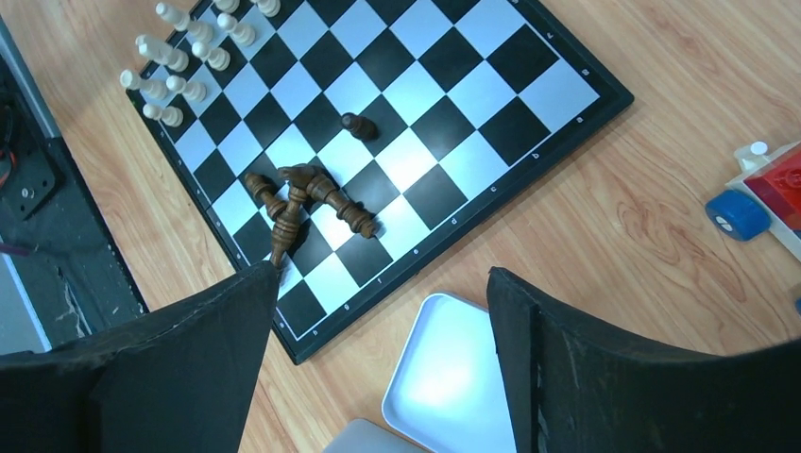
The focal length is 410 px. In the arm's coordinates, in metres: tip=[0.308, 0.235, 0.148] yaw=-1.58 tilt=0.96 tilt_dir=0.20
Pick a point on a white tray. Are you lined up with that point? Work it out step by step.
White tray: pixel (443, 406)
Spot straight below the gripper: (445, 259)
Gap right in the image: about -0.002 m
Gap up in the image: about -0.099 m
Image right, in the arm's axes = (cos(yaw), sin(yaw)) = (cos(-1.58), sin(-1.58)) = (-0.009, -1.000)
Image up, in the arm's axes = (-sin(yaw), cos(yaw)) = (1.000, -0.009)
Move = gap right * image right + gap up * image up = -0.002 * (-0.009, -1.000) + (-0.099) * (1.000, -0.009) = (-0.099, 0.003) m
New position = tip + move = (0.308, 0.235) + (-0.099, 0.003) = (0.209, 0.238) m
Distance to move = sqrt((-0.099)^2 + 0.003^2) = 0.099 m
Lined up (within 0.02 m)? 0.099 >= 0.02, so no
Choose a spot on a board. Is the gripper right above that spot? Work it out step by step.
Board: pixel (485, 93)
Spot straight below the gripper: (445, 259)
Gap right in the image: about 0.030 m
Gap up in the image: about 0.105 m
Image right, in the arm's axes = (cos(yaw), sin(yaw)) = (cos(-1.58), sin(-1.58)) = (-0.009, -1.000)
Image up, in the arm's axes = (-sin(yaw), cos(yaw)) = (1.000, -0.009)
Move = gap right * image right + gap up * image up = 0.030 * (-0.009, -1.000) + 0.105 * (1.000, -0.009) = (0.105, -0.031) m
New position = tip + move = (0.308, 0.235) + (0.105, -0.031) = (0.413, 0.204) m
Distance to move = sqrt(0.105^2 + (-0.031)^2) = 0.109 m
Lined up (within 0.02 m)? 0.109 >= 0.02, so no
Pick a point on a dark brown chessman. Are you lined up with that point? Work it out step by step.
Dark brown chessman: pixel (304, 175)
Spot straight below the gripper: (445, 259)
Gap right in the image: about -0.089 m
Gap up in the image: about 0.058 m
Image right, in the arm's axes = (cos(yaw), sin(yaw)) = (cos(-1.58), sin(-1.58)) = (-0.009, -1.000)
Image up, in the arm's axes = (-sin(yaw), cos(yaw)) = (1.000, -0.009)
Move = gap right * image right + gap up * image up = -0.089 * (-0.009, -1.000) + 0.058 * (1.000, -0.009) = (0.059, 0.088) m
New position = tip + move = (0.308, 0.235) + (0.059, 0.088) = (0.367, 0.323) m
Distance to move = sqrt(0.059^2 + 0.088^2) = 0.106 m
Lined up (within 0.02 m)? 0.106 >= 0.02, so no
